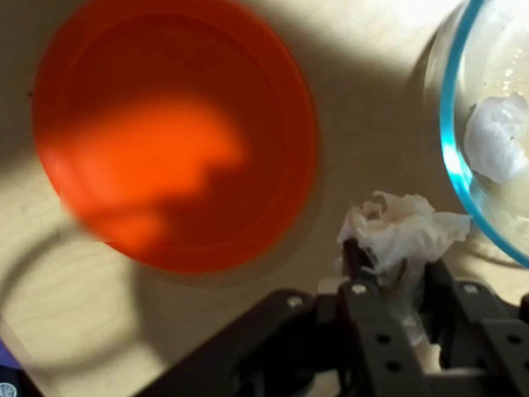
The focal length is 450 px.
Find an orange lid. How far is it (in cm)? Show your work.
Pixel: (175, 116)
Edges: (35, 136), (316, 136)
Size in pixels = 316 - 35 = 281 px
True size: about 15.7 cm
Distance from the camera = focal length * true size / size in pixels = 450 * 15.7 / 281 = 25.1 cm
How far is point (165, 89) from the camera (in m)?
0.237
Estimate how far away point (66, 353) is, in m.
0.313
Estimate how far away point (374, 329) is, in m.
0.101
